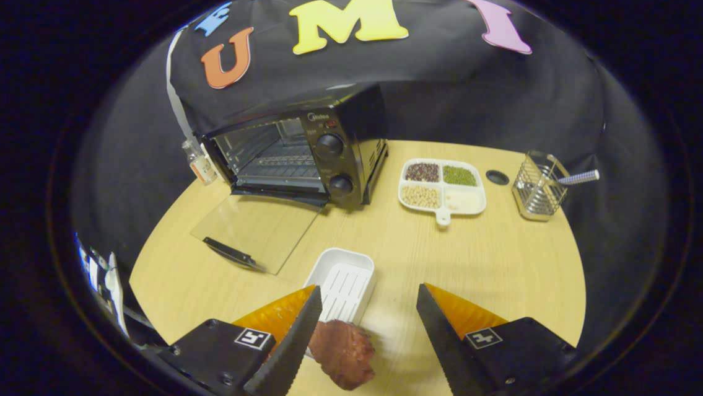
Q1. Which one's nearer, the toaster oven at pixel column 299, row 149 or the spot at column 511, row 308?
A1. The spot at column 511, row 308.

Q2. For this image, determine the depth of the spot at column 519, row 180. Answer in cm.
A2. Approximately 27.0cm.

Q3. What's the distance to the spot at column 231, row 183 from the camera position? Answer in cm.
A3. Approximately 42.3cm.

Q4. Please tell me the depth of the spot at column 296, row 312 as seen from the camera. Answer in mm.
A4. Approximately 98mm.

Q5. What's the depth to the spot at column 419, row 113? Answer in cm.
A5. Approximately 51.1cm.

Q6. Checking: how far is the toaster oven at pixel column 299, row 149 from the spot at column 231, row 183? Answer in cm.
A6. Approximately 19.8cm.

